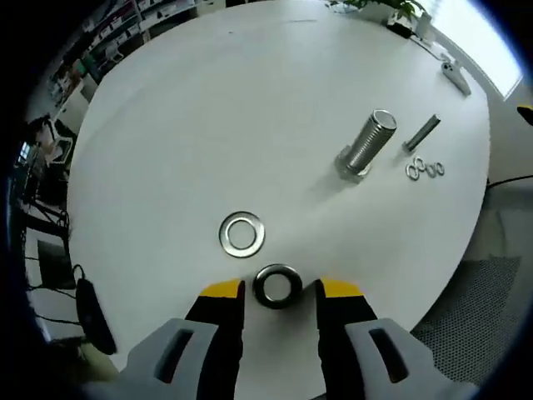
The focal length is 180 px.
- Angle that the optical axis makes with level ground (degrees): 73
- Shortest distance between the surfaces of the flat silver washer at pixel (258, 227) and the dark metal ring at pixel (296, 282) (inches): 0.5
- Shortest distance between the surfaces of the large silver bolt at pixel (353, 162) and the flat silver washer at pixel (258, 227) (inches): 3.1
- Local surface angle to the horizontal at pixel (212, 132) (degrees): 0
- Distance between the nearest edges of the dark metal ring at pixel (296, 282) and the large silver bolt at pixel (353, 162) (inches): 3.5
